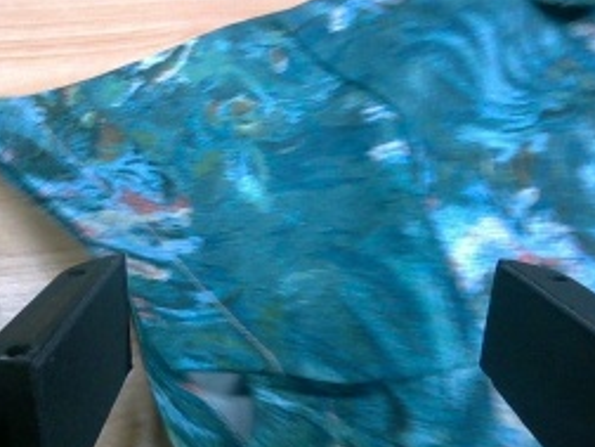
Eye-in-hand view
Calculate the distance from point (522, 166) to point (310, 20).
Options: 9.3 cm | 19.5 cm
Answer: 9.3 cm
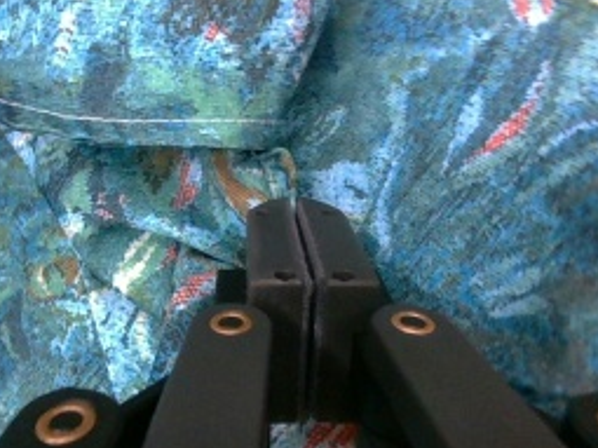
Calculate the distance from point (301, 308) to point (481, 137).
Options: 7.4 cm | 10.4 cm | 5.3 cm | 3.8 cm
Answer: 5.3 cm
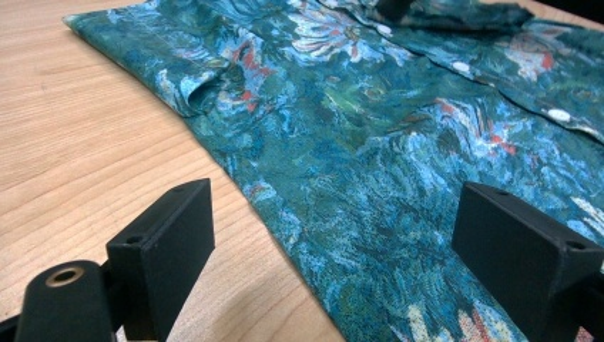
Calculate the distance from point (445, 20) to point (550, 27).
Options: 12.9 cm | 19.9 cm
Answer: 12.9 cm
